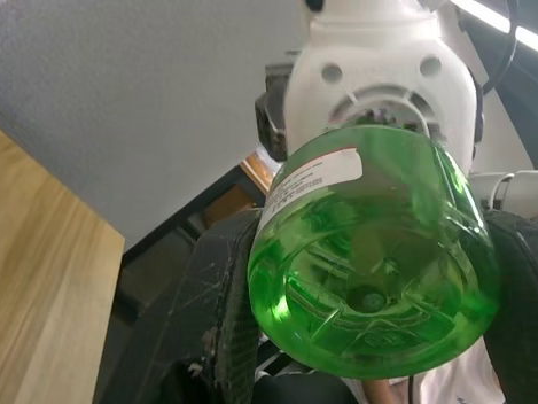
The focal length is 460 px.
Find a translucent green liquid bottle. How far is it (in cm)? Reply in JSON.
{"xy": [375, 274], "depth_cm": 7.7}
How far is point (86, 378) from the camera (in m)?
0.342
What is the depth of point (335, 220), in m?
0.073
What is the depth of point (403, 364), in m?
0.082
